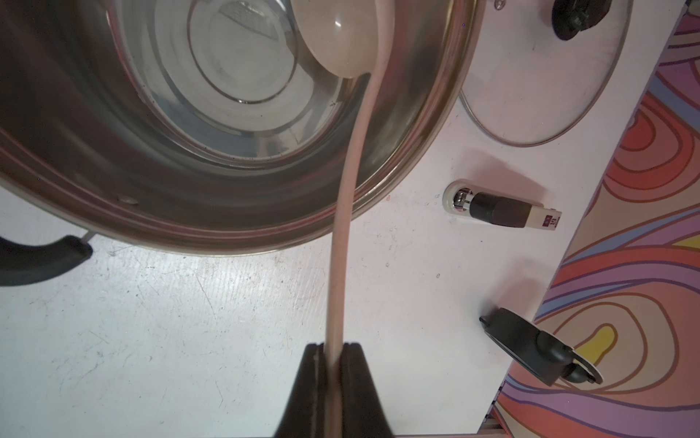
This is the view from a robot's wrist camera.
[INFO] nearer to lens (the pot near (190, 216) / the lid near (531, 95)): pot
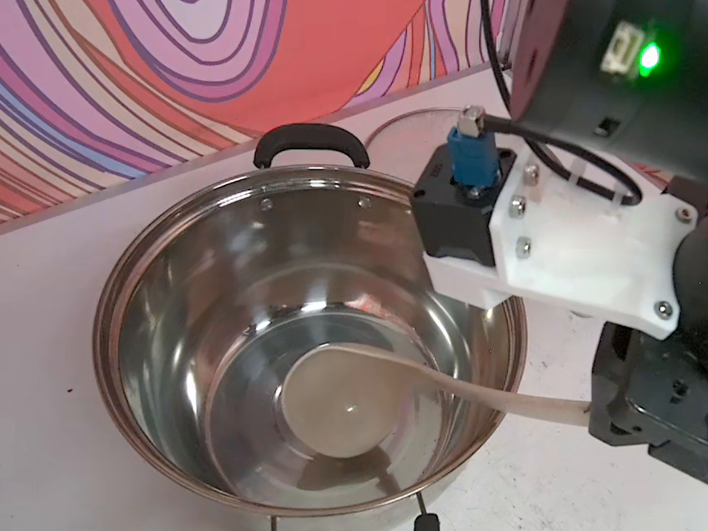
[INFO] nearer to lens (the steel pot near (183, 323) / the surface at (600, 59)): surface at (600, 59)
